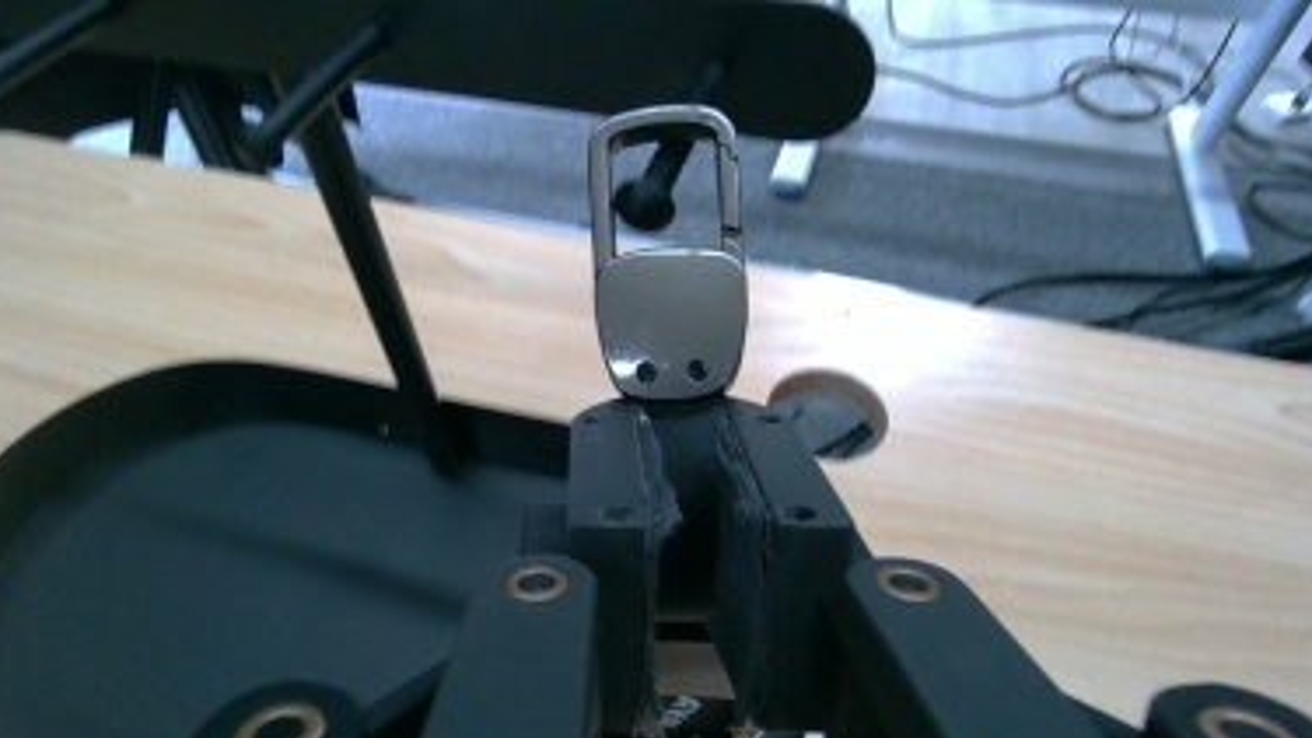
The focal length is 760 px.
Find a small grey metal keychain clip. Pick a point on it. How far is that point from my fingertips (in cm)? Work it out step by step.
Where the fingertips would meet: pixel (671, 463), depth ≈ 11.2 cm
Small grey metal keychain clip: pixel (669, 288), depth ≈ 11.3 cm
Forward = object depth - fingertip depth = 11.3 - 11.2 = 0.1 cm
Right of the fingertips ≈ 0.0 cm
Down from the fingertips ≈ -2.6 cm
Total distance = √(forward² + right² + down²) = √(0.1² + 0.0² + (-2.6)²) = 2.6 cm
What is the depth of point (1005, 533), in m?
0.281
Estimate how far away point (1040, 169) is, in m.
1.499
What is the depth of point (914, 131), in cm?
159.0
